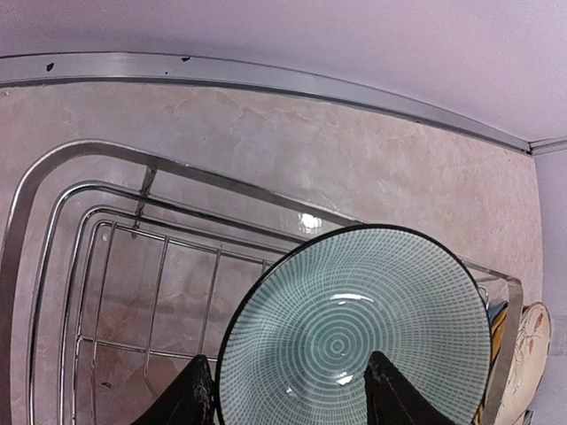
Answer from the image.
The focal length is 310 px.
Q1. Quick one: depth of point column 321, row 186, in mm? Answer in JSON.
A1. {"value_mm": 243}

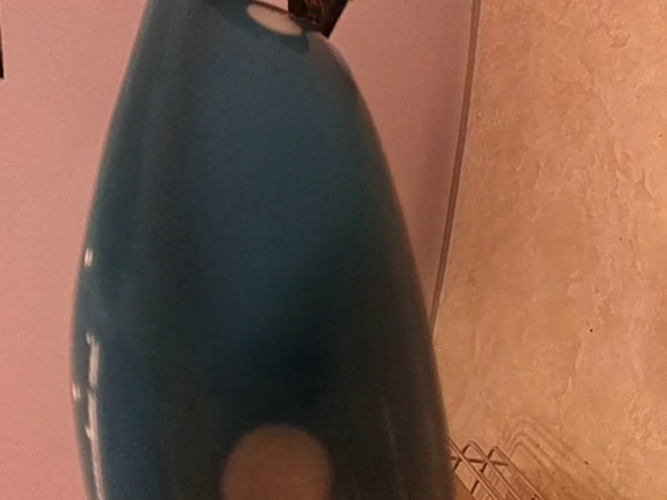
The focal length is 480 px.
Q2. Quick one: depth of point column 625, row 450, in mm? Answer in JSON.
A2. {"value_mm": 267}

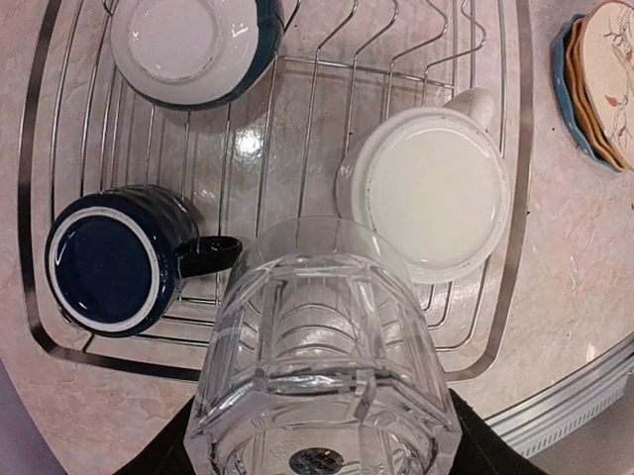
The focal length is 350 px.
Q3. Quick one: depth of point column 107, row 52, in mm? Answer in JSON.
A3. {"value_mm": 239}

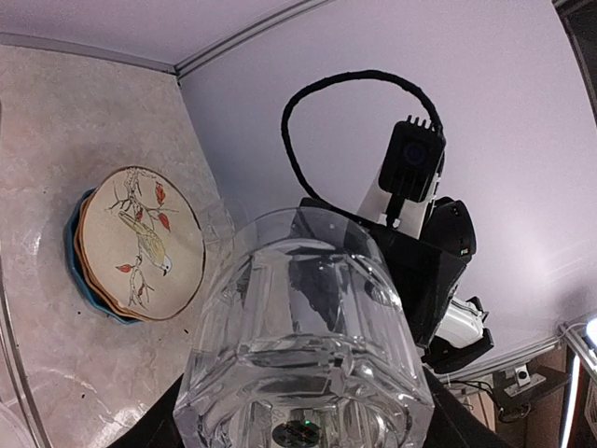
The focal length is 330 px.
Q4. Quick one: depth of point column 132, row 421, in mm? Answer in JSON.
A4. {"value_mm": 329}

